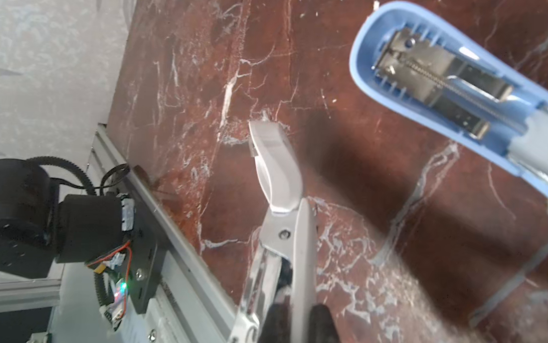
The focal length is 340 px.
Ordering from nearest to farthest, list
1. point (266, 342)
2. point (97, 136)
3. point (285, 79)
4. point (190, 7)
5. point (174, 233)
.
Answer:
1. point (266, 342)
2. point (285, 79)
3. point (174, 233)
4. point (190, 7)
5. point (97, 136)

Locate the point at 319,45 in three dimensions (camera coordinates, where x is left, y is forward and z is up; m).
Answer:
(-0.026, 0.188, 0.068)

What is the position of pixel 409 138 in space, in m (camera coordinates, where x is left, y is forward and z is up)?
(-0.057, 0.138, 0.013)

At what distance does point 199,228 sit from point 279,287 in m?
0.177

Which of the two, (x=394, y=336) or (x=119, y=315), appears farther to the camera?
(x=119, y=315)

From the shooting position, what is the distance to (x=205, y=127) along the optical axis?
29.2 centimetres

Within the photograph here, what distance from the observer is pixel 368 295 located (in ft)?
0.490

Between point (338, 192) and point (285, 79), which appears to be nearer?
point (338, 192)

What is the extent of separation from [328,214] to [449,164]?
65mm

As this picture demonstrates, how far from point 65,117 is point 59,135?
31mm

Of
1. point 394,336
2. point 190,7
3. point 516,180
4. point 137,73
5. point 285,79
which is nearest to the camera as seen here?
point 516,180

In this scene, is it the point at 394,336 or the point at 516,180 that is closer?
the point at 516,180

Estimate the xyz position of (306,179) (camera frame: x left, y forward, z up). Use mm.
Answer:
(-18, 186, -3)

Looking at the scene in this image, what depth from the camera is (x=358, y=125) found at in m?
0.161

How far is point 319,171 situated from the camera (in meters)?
0.179

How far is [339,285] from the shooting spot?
0.162 meters

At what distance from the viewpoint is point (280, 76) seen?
0.215 metres

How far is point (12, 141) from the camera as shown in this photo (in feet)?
1.930

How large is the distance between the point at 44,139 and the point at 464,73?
686 millimetres

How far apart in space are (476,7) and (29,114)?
2.215ft

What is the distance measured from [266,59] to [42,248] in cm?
24.7

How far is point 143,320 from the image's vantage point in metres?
0.334

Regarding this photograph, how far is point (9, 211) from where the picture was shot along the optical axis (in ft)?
0.946
